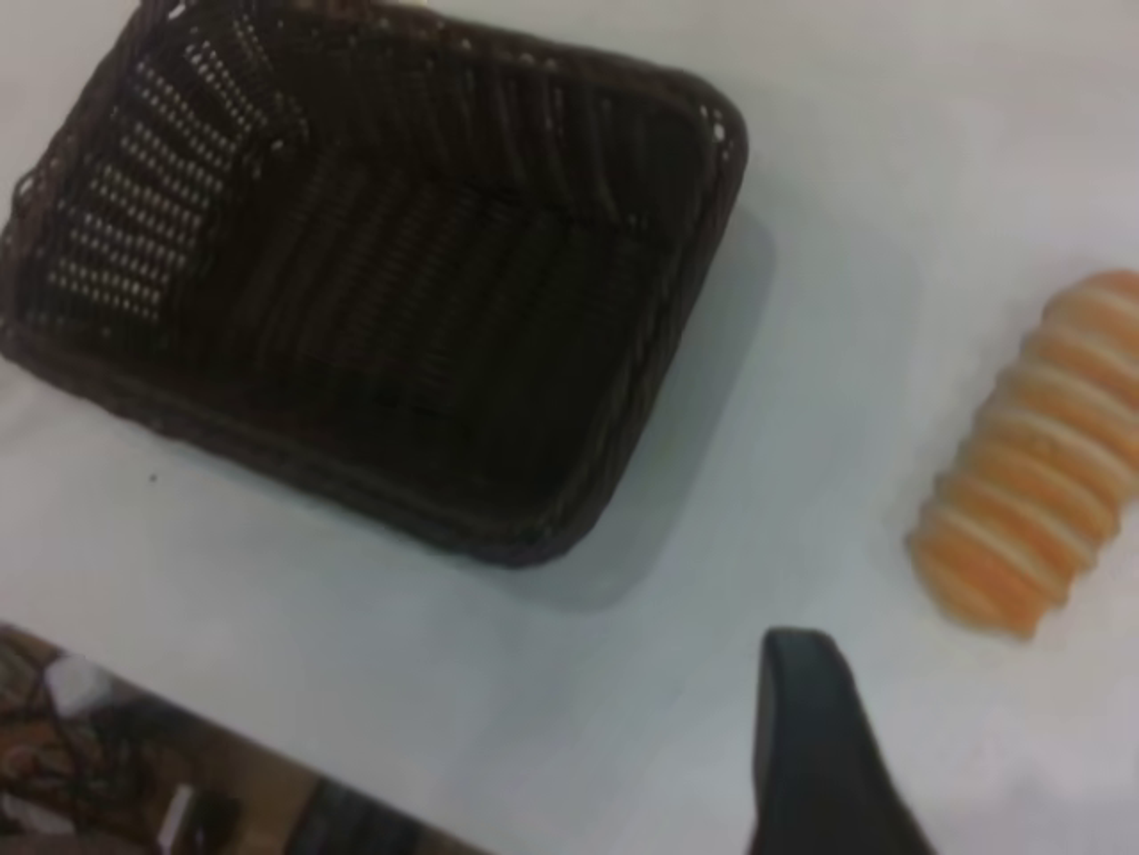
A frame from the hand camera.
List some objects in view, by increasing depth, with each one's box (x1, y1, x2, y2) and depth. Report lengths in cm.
bread loaf: [908, 271, 1139, 636], 39.2 cm
dark brown wicker basket: [0, 0, 747, 566], 53.2 cm

